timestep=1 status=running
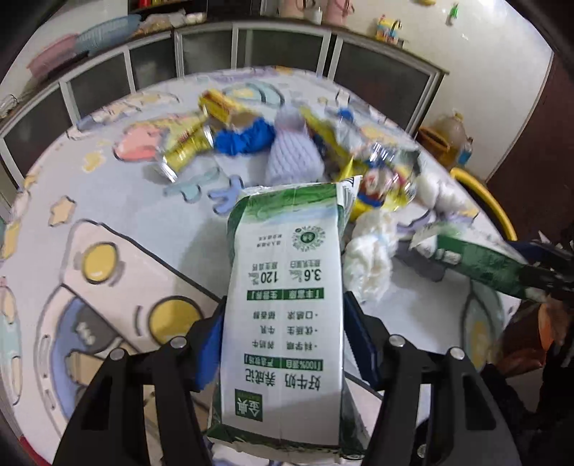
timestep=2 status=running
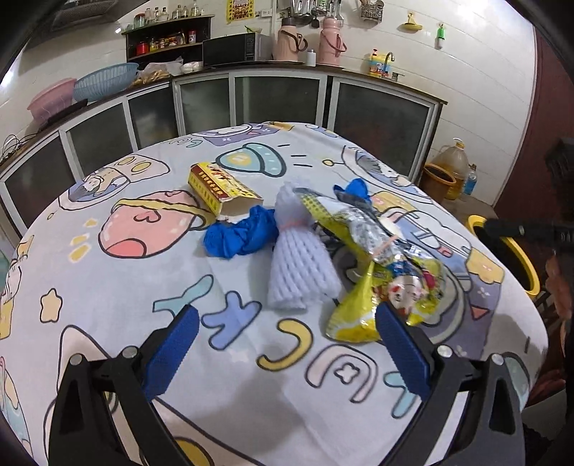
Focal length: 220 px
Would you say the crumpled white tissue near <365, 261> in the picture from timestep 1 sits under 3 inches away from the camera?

no

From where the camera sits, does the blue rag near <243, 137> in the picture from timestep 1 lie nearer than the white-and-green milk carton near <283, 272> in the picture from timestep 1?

no

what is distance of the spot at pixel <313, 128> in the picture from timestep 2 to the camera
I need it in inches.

22.6 inches

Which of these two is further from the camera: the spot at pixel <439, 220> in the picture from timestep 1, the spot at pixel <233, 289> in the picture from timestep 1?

the spot at pixel <439, 220> in the picture from timestep 1

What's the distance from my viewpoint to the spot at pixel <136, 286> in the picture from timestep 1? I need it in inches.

5.8 inches

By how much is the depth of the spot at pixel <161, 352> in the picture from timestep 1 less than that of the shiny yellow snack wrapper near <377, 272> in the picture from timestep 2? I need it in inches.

4.2 inches

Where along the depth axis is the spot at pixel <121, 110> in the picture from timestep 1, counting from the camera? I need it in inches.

12.4 inches

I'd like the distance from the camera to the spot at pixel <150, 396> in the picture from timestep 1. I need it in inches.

4.2 inches

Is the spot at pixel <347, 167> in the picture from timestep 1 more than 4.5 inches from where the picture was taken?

yes

